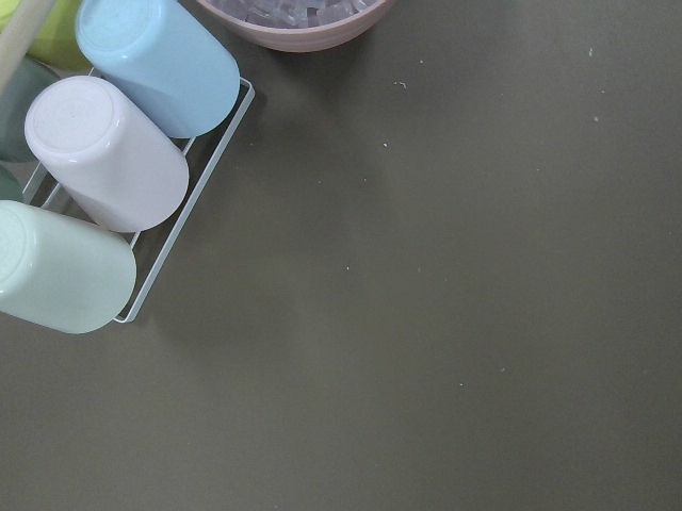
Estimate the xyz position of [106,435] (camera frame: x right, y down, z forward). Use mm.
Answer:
(-195, 147, 409)

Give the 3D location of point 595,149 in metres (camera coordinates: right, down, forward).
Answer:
(0.214, -0.092, 0.418)

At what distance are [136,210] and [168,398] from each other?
0.582ft

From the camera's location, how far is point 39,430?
41.0 centimetres

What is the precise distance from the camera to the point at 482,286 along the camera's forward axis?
1.353 feet

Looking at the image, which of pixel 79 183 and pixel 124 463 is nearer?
pixel 79 183

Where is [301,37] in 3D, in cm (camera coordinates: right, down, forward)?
(-2.8, -15.3, 34.3)

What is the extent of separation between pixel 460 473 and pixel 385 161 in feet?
0.870

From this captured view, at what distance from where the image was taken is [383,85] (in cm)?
42.4

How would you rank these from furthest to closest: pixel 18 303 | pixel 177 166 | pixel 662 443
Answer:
pixel 662 443 > pixel 177 166 > pixel 18 303

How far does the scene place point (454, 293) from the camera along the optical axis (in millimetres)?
412

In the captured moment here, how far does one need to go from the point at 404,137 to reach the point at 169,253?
0.221m

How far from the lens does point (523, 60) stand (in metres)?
0.424

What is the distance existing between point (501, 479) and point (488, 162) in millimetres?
262

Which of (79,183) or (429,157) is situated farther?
(429,157)

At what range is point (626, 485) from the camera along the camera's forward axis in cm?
40.1

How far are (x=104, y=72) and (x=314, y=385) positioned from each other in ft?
0.890

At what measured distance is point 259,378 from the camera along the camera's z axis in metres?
0.410

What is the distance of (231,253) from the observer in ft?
1.368

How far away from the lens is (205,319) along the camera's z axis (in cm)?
41.4

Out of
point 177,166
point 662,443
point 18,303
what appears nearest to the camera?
point 18,303

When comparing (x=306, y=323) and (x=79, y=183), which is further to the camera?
(x=306, y=323)

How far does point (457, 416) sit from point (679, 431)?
18.1 cm
